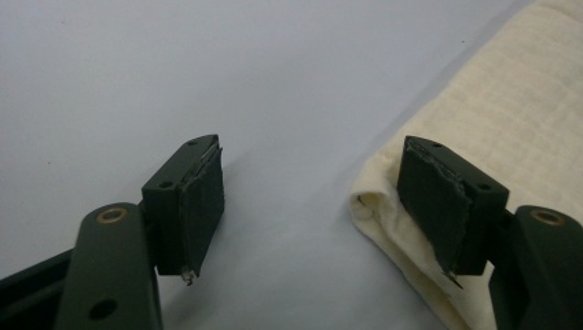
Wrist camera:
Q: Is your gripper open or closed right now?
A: Open
Q: How far away from the viewer does the surface at (462, 87) sit? Use cm. Leave out the unit.
A: 13.3
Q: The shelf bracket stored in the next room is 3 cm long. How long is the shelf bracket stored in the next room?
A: The shelf bracket is 3 cm long.
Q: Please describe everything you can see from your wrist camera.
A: My two dark gripper fingers reach in from the lower left and lower right, with a gap between them. A cream cloth with a folded edge lies on the right, partly under the right finger. The surface beneath is plain and pale grey-blue, with a few tiny dark specks.
Q: I want to know how far the cloth located at (481, 138) is from the camera. Use cm. Leave out the unit.
A: 12.1
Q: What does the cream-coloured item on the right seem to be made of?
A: Thin woven fabric
Q: Estimate how far from the lens the surface at (259, 219) is. Use cm. Leave out the unit.
A: 10.3
